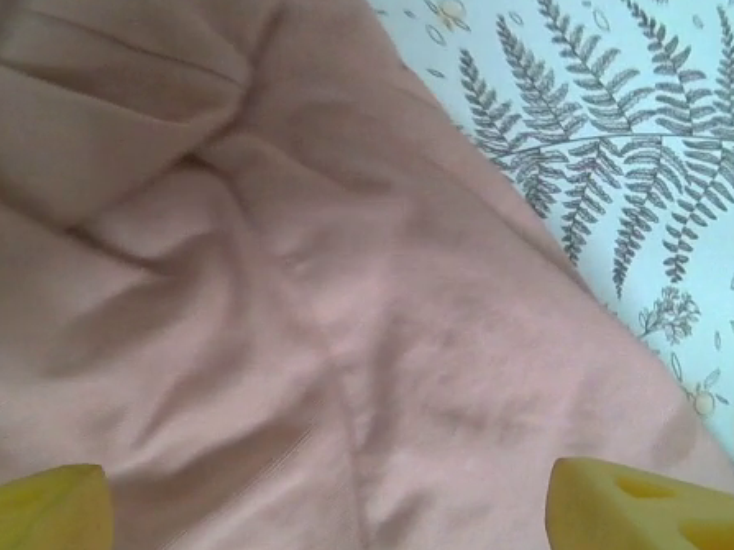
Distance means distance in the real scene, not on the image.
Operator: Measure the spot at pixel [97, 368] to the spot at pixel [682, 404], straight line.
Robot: About 17.9cm
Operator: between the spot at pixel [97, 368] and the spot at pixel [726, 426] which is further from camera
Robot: The spot at pixel [726, 426]
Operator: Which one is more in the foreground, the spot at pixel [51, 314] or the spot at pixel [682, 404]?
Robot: The spot at pixel [51, 314]
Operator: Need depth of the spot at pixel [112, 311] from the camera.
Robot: About 15.8cm
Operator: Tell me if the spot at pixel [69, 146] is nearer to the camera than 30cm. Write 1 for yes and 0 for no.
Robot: 1
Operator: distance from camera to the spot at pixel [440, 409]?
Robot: About 18.6cm
